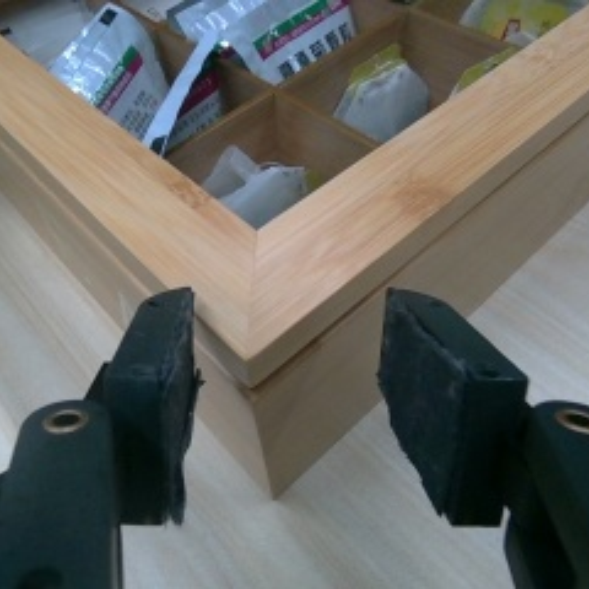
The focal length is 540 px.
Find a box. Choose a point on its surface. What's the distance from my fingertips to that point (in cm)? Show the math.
Where the fingertips would meet: pixel (284, 325), depth ≈ 11.2 cm
Box: pixel (435, 207), depth ≈ 10.8 cm
Forward = object depth − fingertip depth = 10.8 − 11.2 = -0.4 cm
Right of the fingertips ≈ 3.1 cm
Down from the fingertips ≈ -2.4 cm
Total distance = √(forward² + right² + down²) = √((-0.4)² + 3.1² + (-2.4)²) = 3.9 cm
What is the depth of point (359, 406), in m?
0.174
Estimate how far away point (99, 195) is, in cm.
13.1
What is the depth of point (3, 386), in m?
0.209
